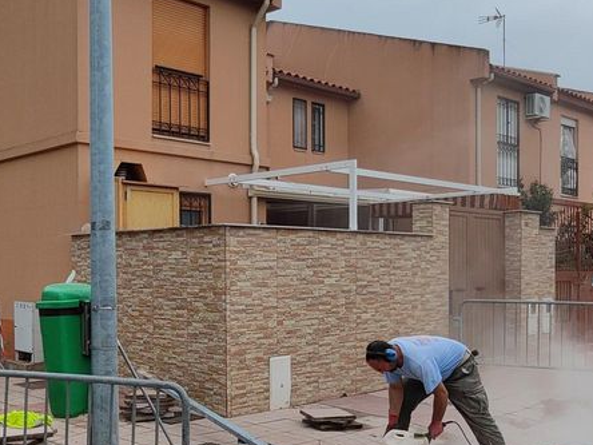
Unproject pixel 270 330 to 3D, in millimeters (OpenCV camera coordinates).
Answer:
(-305, 1252, 8548)

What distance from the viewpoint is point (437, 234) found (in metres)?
11.0

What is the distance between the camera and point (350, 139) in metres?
18.9

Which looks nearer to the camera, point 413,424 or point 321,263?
point 413,424

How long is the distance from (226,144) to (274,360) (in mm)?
5446

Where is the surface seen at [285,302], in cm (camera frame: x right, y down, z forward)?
(-14, 94, 870)

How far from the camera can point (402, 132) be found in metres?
18.1

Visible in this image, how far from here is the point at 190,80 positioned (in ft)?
41.4

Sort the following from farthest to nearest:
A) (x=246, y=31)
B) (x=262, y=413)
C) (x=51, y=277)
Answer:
(x=246, y=31), (x=51, y=277), (x=262, y=413)

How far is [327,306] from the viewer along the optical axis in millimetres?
9233

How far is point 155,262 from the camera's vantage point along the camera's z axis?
9126mm

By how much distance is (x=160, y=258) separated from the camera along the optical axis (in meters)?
9.02

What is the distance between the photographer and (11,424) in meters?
5.18

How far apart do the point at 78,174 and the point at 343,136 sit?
352 inches

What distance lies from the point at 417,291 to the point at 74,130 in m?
5.52

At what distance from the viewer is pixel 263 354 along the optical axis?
8.50 meters

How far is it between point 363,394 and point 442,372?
376 cm

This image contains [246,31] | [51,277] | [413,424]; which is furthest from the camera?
[246,31]

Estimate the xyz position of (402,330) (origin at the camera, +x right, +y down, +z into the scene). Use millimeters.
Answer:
(1454, 1502, 10282)

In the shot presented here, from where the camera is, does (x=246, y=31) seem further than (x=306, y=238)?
Yes

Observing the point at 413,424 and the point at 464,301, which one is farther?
the point at 464,301

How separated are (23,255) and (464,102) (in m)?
10.4

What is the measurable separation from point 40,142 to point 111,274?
732 cm
